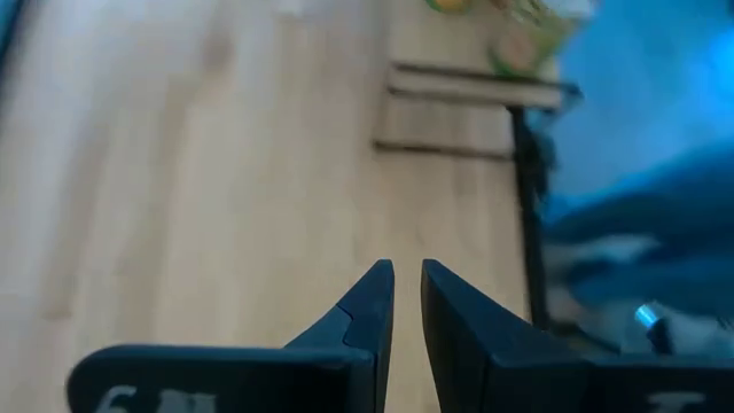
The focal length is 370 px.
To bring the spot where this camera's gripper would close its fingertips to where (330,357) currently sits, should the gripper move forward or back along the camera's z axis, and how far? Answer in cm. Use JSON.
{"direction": "back", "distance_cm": 7.5}

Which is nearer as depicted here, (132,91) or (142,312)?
(142,312)

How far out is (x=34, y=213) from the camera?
46.1 centimetres

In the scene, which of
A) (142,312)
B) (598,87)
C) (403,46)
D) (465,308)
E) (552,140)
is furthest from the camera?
(598,87)

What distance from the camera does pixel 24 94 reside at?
500mm

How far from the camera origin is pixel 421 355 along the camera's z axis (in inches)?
18.34

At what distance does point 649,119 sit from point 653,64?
0.888ft

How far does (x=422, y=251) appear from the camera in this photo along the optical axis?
503mm

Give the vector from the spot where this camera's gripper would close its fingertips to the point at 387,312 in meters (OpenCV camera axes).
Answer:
(-0.007, 0.001, -0.036)

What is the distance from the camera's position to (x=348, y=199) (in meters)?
0.51

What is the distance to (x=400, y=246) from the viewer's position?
19.73 inches

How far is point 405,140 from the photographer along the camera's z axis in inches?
21.45

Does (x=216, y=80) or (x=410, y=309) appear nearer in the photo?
(x=410, y=309)

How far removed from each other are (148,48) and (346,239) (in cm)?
40.6

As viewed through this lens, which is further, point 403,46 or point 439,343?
point 403,46

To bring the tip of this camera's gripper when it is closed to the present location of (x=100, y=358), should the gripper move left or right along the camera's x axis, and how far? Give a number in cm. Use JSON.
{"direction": "left", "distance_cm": 3.6}

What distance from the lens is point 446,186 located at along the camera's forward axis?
0.53 metres

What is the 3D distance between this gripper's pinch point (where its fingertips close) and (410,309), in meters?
0.39

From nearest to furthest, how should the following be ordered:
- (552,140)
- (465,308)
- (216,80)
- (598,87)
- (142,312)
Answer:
(465,308) → (142,312) → (552,140) → (216,80) → (598,87)

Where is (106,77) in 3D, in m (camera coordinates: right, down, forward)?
(-0.375, -0.189, 0.521)

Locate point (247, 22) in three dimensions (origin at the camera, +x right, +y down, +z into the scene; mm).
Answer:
(-191, -291, 571)

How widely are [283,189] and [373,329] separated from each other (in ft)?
1.50

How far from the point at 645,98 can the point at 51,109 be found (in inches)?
66.85

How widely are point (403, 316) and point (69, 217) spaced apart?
0.44m

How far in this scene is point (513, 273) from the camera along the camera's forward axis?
509mm

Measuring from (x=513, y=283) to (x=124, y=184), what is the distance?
535 millimetres

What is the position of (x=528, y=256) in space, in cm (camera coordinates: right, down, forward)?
(22.1, 6.4, 51.8)
